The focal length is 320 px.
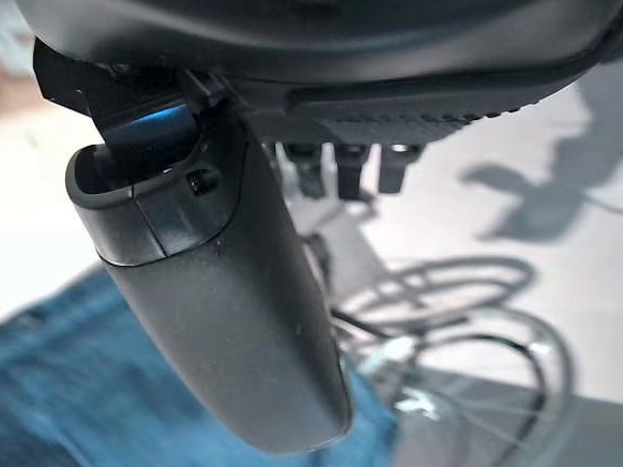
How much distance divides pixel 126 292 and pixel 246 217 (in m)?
0.028

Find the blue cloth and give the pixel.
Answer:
[76, 408]

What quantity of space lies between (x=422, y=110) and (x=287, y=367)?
0.063m

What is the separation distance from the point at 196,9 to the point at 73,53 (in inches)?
0.95

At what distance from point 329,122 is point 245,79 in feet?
0.080

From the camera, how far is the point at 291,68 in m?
0.053

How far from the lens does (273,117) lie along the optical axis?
0.076 meters

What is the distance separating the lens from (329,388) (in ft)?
0.275

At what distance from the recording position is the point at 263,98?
6.3cm

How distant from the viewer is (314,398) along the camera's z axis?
8.2 centimetres

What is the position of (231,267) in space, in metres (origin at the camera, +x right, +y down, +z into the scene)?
(-0.015, 0.006, 0.061)

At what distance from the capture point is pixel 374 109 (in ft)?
0.213

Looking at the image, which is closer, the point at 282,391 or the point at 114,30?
the point at 114,30

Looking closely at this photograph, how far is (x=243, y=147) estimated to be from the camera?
6.3 cm

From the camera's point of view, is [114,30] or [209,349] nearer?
[114,30]

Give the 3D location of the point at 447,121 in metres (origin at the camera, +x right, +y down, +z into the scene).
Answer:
(0.029, -0.024, 0.070)

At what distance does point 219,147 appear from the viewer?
5.9 centimetres
